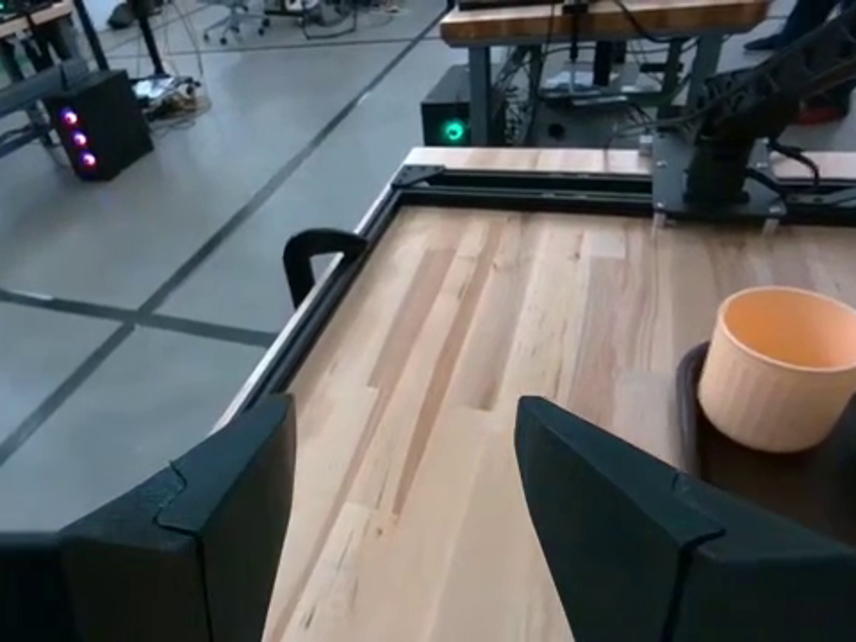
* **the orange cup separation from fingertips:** 417 millimeters.
